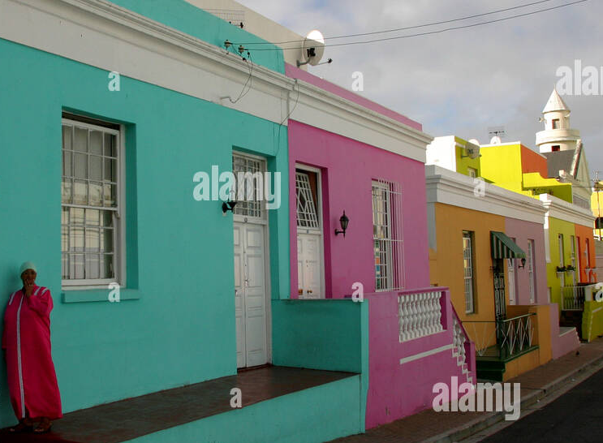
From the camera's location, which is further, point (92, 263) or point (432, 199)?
point (432, 199)

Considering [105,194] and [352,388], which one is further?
[352,388]

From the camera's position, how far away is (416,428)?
10.4 m

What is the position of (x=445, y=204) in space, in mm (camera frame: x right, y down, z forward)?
(3394, -412, 17289)

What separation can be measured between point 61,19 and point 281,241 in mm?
4753

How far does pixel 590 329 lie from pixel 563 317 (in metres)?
1.19

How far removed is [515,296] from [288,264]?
13.2 meters

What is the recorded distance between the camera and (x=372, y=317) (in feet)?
34.1

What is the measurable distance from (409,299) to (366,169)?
109 inches

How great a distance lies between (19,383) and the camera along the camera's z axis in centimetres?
591

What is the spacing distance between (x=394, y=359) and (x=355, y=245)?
2336 millimetres

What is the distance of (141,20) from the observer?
799 cm

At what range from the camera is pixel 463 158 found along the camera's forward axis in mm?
24876

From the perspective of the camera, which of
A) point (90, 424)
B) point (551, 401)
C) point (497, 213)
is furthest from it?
point (497, 213)

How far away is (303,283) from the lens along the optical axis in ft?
37.2

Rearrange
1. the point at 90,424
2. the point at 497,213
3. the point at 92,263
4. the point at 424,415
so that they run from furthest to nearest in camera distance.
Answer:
the point at 497,213
the point at 424,415
the point at 92,263
the point at 90,424

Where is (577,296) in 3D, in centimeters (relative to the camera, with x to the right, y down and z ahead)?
(1080, 296, 2918)

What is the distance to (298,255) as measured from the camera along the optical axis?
1117cm

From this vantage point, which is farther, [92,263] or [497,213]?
[497,213]

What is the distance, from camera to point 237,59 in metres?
9.84

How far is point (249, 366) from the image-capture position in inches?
401

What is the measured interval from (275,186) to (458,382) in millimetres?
5564

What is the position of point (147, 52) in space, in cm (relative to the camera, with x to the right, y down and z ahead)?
(-181, -199, 826)
